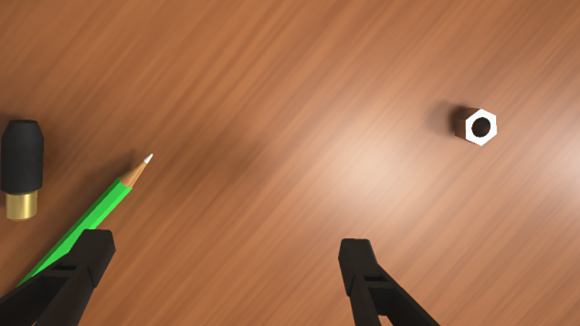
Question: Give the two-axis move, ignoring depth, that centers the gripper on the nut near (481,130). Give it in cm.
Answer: Right 12.2 centimeters, up 0.7 centimeters.

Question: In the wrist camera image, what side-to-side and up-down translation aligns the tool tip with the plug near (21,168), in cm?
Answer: Left 8.8 centimeters, up 0.8 centimeters.

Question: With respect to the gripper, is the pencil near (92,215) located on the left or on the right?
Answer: Left.

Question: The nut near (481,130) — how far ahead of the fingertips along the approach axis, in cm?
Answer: 7.1 centimeters.

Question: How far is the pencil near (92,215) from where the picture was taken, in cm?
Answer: 15.0 centimeters.

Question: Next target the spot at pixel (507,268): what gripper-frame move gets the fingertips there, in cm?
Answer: Right 15.0 centimeters, down 7.1 centimeters, forward 5.3 centimeters.

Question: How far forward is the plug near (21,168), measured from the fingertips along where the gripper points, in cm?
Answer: 3.2 centimeters.

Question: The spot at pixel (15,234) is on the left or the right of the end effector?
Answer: Left.

